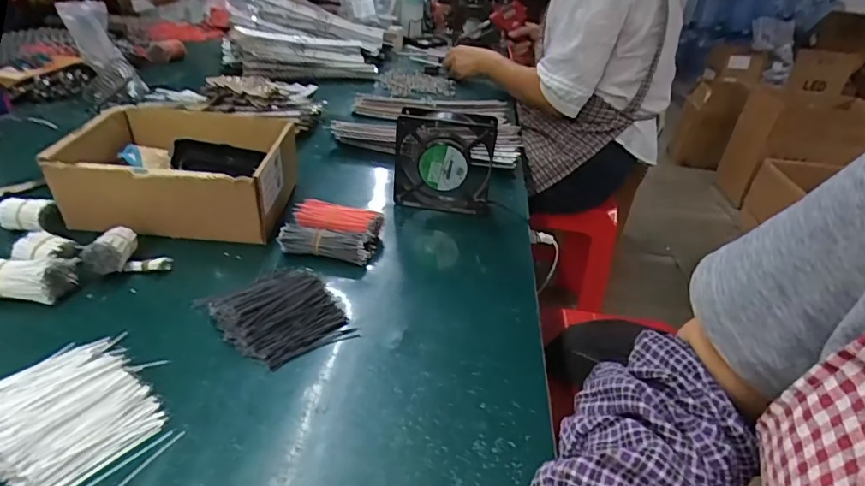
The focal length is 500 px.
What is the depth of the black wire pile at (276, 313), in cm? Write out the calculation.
Opposite edges: (195, 302), (358, 335)
Actual span ≈ 15.0 cm
Span in the image = √((358 − 195)² + (335 − 302)²) = 166 px
Depth = focal length × actual span ÷ span in the image = 500 × 15.0 ÷ 166 = 45.2 cm
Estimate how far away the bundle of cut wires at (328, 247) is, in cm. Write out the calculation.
Opposite edges: (277, 237), (377, 250)
Actual span ≈ 10.9 cm
Span in the image = √((377 − 277)² + (250 − 237)²) = 101 px
Depth = focal length × actual span ÷ span in the image = 500 × 10.9 ÷ 101 = 54.0 cm
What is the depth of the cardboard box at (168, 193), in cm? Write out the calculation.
Opposite edges: (36, 160), (297, 182)
Actual span ≈ 30.1 cm
Span in the image = √((297 − 36)² + (182 − 160)²) = 262 px
Depth = focal length × actual span ÷ span in the image = 500 × 30.1 ÷ 262 = 57.4 cm
